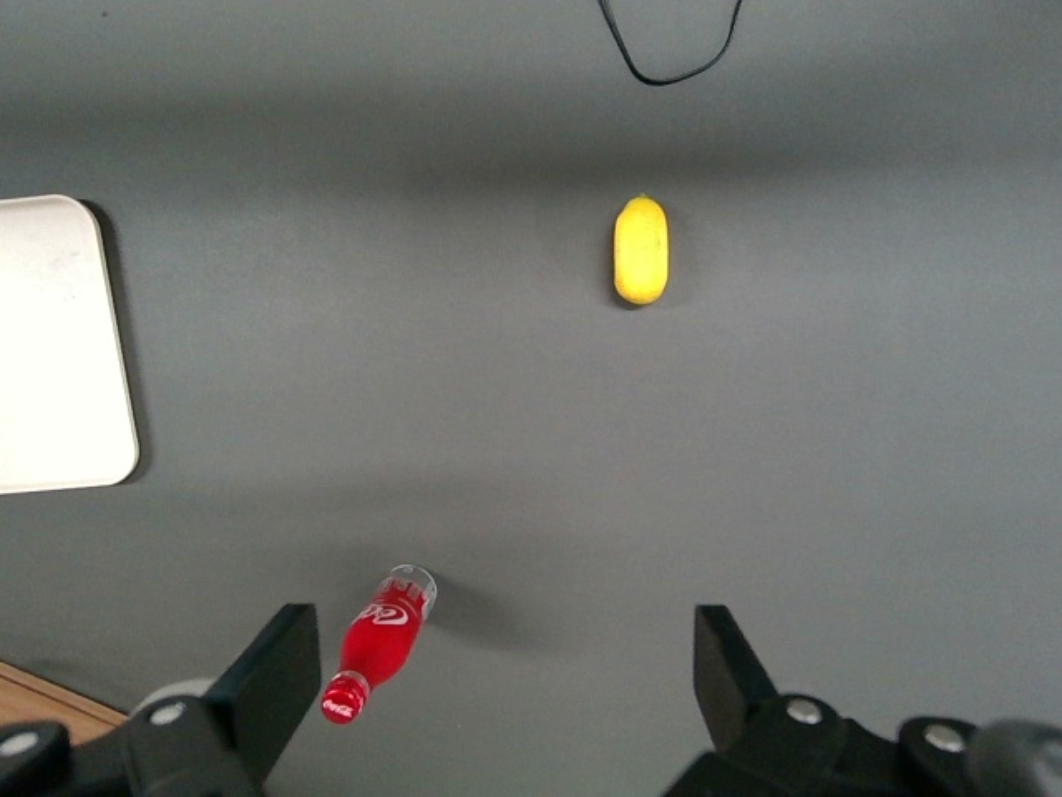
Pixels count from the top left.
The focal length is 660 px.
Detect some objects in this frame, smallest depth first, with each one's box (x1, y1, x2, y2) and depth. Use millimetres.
- red Coca-Cola bottle: [322, 565, 436, 724], 489 mm
- yellow plastic object: [614, 194, 669, 306], 507 mm

